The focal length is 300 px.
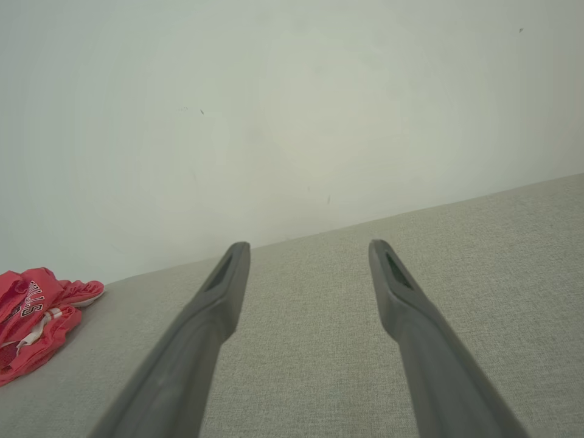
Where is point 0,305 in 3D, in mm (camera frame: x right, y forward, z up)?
(-418, 439, -124)

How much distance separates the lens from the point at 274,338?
0.289 m

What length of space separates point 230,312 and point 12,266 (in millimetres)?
1222

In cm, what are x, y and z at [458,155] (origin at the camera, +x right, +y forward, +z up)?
(30.7, 53.2, 11.8)

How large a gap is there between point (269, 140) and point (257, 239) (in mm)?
227

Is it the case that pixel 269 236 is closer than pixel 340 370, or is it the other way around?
pixel 340 370

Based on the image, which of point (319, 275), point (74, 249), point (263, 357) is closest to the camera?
point (263, 357)

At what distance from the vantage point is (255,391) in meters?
0.243

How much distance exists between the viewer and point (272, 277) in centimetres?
39.5

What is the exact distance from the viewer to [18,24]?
2.122 feet

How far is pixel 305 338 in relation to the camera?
27.3 cm

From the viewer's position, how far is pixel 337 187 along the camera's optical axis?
61.2cm

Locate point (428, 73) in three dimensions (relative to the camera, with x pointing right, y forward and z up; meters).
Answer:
(0.231, 0.499, 0.245)

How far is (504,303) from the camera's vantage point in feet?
0.736

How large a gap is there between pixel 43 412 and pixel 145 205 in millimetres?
489

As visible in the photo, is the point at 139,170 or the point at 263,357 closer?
the point at 263,357

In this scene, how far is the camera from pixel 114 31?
60.4cm

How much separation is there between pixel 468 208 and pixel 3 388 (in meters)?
0.682

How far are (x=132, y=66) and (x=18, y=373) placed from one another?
55.1 cm

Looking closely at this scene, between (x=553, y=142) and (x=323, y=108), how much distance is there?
0.413 metres

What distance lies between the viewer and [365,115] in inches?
21.58

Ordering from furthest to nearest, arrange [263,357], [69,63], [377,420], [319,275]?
[69,63] → [319,275] → [263,357] → [377,420]

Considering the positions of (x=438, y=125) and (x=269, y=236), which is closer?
(x=438, y=125)
